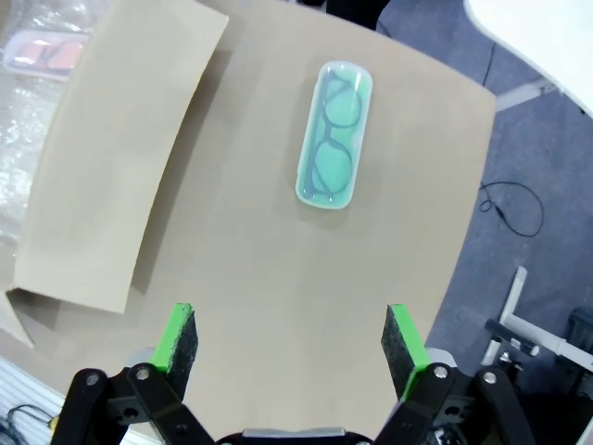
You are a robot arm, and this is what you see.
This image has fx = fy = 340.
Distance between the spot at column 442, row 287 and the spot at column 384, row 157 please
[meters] 0.175
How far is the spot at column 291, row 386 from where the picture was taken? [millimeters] 382
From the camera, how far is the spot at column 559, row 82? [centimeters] 40.0
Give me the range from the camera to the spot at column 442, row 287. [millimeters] 385
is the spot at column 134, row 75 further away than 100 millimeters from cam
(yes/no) yes
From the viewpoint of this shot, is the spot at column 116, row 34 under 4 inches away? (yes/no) no
